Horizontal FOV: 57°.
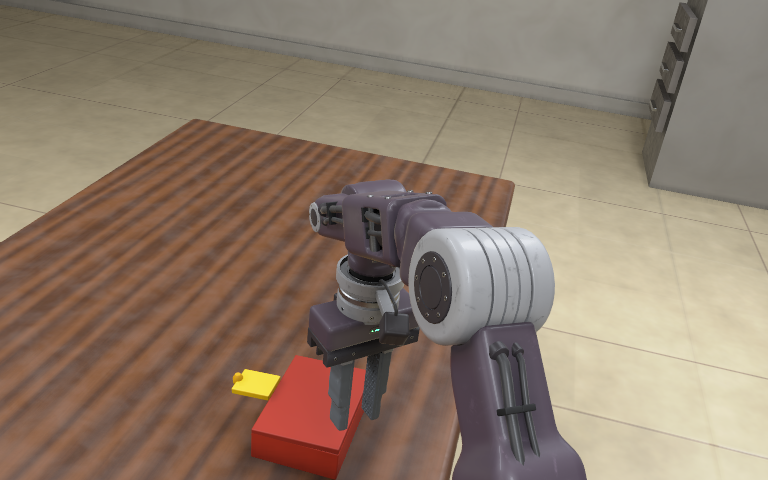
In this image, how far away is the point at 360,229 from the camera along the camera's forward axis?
550mm

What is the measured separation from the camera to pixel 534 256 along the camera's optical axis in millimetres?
429

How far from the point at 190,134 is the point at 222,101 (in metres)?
2.737

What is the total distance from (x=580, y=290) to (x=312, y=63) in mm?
3378

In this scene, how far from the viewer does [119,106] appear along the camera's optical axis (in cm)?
440.8

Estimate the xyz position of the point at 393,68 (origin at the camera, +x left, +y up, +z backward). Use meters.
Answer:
(-0.075, 1.357, -5.635)

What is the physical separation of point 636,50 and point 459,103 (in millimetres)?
1339

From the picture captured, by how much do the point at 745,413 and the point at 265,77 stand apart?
3916 millimetres

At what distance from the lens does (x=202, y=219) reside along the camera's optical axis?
163.2 centimetres

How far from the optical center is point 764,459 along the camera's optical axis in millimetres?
2292

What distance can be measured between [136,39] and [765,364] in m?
5.039

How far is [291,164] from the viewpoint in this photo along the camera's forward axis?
6.411 feet

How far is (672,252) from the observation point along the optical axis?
3.487m

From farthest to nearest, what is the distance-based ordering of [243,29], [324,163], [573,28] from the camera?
[243,29], [573,28], [324,163]

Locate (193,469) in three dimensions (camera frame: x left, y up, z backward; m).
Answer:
(0.268, -0.323, -1.003)

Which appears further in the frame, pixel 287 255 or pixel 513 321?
pixel 287 255

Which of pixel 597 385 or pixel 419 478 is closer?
pixel 419 478

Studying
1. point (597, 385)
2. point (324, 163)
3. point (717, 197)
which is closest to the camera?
point (324, 163)

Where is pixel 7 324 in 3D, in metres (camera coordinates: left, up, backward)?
(0.653, -0.146, -1.235)

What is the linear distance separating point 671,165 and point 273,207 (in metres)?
3.068

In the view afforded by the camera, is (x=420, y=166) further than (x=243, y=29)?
No

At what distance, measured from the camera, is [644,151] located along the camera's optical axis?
459.4 cm

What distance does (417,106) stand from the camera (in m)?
5.023
